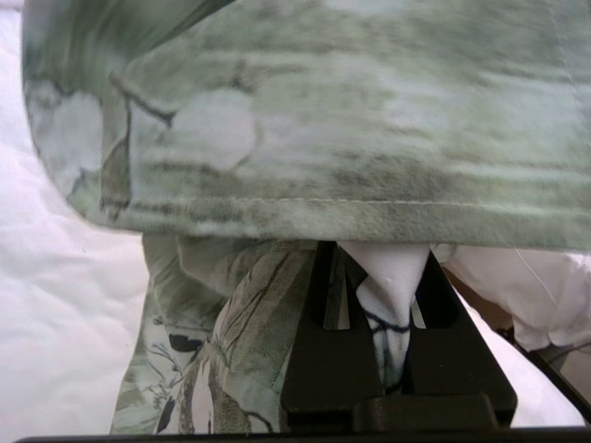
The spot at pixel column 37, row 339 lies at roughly 346 millimeters from the camera.
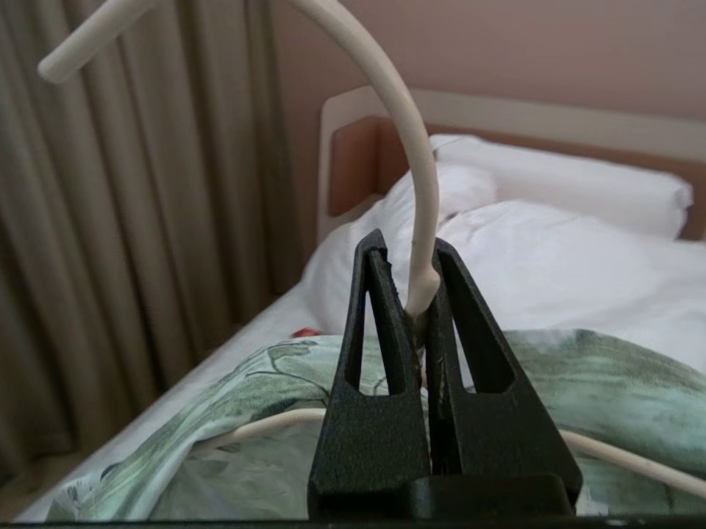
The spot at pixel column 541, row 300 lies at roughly 916 millimeters from the camera.
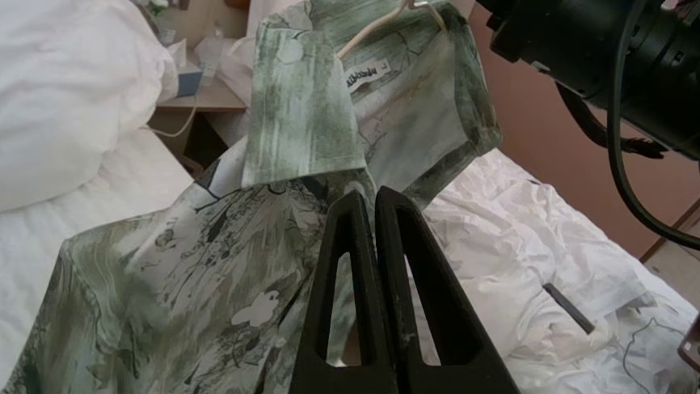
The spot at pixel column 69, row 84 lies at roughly 943 millimeters from the camera.
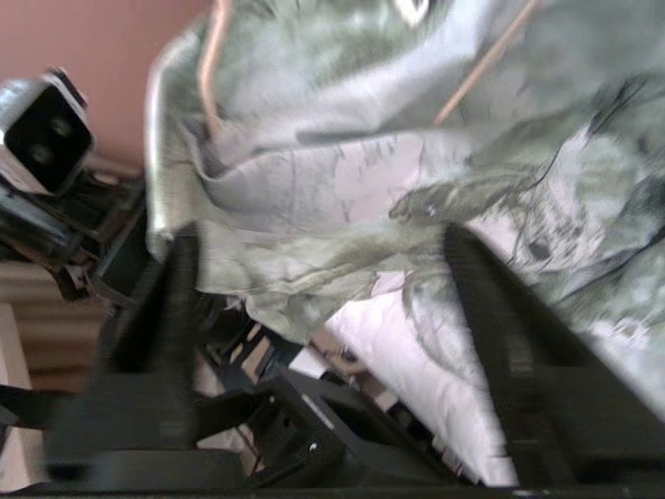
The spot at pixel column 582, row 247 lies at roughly 446 millimeters from the camera.
